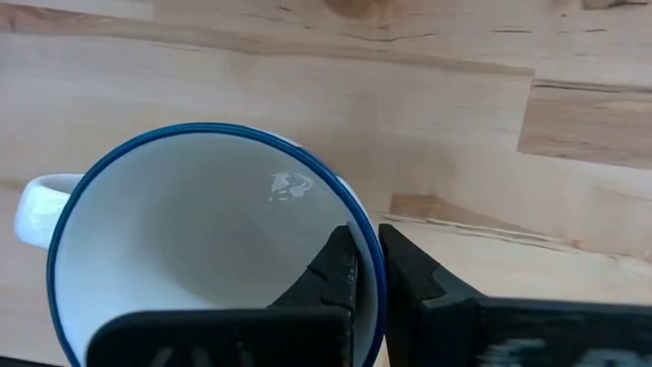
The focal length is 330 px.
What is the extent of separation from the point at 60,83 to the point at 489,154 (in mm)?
249

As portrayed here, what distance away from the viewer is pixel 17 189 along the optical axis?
8.01 inches

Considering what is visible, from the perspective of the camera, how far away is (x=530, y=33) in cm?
16.9

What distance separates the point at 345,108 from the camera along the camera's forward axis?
18.2 centimetres

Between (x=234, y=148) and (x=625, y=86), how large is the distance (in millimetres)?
199

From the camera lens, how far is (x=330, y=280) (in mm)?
68

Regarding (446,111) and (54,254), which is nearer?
(54,254)

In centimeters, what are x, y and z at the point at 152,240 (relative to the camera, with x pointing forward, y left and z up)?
(10.7, 5.9, -1.9)

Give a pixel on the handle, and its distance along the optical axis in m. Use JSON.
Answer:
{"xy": [37, 208], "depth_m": 0.100}

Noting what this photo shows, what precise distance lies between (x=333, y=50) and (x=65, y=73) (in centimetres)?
15.6

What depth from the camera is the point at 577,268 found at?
0.19 metres

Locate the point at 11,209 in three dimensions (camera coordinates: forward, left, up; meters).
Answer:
(0.207, 0.203, -0.017)

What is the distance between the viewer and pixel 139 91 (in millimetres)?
188

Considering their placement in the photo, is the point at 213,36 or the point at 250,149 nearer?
the point at 250,149

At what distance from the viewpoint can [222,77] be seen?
0.18 meters

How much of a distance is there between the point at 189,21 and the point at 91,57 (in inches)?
2.46

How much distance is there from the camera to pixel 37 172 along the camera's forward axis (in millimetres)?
201
